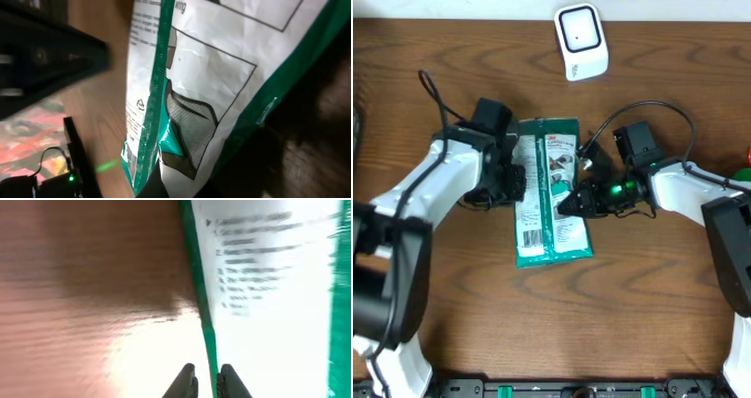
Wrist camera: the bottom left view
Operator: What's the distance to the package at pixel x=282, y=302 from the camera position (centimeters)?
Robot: 10 cm.
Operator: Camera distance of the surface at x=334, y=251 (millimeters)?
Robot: 91 mm.
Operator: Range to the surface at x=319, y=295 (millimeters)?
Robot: 98 mm.
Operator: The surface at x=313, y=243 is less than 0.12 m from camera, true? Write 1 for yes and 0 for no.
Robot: 1
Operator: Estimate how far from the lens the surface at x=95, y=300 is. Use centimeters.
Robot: 10 cm.
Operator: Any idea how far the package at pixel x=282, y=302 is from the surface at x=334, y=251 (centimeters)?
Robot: 3 cm.
